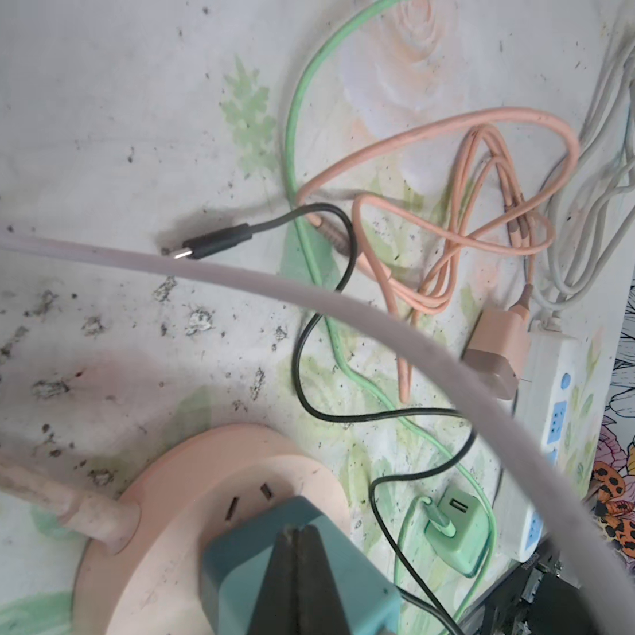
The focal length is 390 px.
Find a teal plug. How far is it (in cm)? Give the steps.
Pixel: (456, 532)
Opposite edges: (424, 531), (487, 531)
Size in the image = 487 - 424 = 63 px
Physical size ~ 4.4 cm
Depth = focal length * physical size / size in the image = 390 * 4.4 / 63 = 27.2 cm
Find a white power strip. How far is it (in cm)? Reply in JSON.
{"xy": [544, 390], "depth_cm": 32.0}
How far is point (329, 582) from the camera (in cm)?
7.4
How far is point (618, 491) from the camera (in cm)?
62.9
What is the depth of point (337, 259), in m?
0.175
